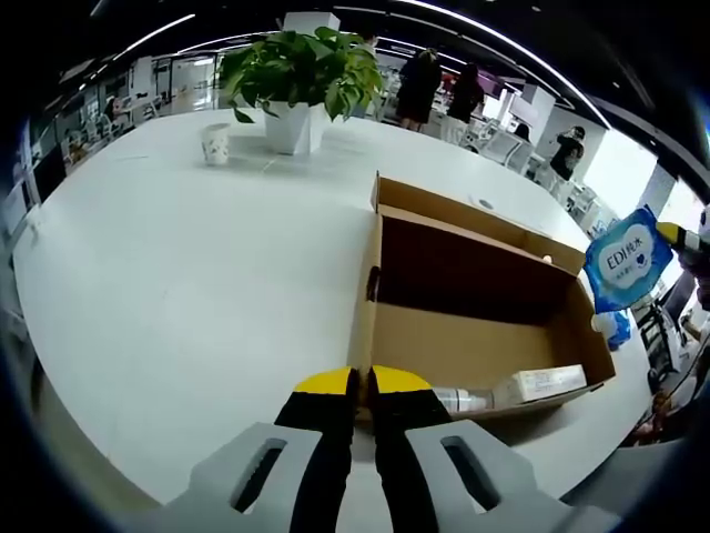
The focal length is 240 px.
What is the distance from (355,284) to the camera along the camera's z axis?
0.261 meters

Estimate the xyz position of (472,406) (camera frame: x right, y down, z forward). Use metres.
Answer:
(0.090, 0.118, 0.150)

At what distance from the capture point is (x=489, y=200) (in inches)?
21.10

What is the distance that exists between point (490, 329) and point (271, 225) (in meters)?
0.306

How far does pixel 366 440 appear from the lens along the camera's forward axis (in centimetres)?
15.0

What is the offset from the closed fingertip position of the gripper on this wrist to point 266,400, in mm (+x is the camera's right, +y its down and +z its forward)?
(-77, 63, 33)

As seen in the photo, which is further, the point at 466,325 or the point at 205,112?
the point at 205,112

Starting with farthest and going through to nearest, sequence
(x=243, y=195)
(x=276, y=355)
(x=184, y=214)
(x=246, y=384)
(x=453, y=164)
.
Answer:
(x=453, y=164) > (x=243, y=195) > (x=184, y=214) > (x=276, y=355) > (x=246, y=384)

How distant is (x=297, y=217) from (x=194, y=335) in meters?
0.214

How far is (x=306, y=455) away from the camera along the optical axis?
0.159 ft

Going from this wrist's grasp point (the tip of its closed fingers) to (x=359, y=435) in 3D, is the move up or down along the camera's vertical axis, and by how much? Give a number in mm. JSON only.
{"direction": "down", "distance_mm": 88}

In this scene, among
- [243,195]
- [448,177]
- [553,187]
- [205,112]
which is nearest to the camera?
[243,195]

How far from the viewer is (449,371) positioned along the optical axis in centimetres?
18.9

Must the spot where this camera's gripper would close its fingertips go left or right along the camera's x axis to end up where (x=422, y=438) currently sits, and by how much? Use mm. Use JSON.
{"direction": "right", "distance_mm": 21}

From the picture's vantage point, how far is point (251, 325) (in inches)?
7.87

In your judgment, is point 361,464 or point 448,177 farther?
point 448,177

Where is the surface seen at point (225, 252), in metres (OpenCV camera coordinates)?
(-0.169, -0.013, 0.253)

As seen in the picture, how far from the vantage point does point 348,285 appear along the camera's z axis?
0.258 m

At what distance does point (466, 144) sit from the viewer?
2.452 m

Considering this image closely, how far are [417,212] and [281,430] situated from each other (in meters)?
0.339

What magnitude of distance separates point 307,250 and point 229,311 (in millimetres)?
122

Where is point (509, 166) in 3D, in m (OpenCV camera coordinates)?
(1.938, -1.279, 2.441)

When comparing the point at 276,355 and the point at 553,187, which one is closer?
the point at 276,355

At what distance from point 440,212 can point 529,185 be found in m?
0.872

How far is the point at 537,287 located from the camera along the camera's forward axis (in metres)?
0.224

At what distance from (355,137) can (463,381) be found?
699mm

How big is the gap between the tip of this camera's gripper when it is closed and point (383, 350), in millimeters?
77
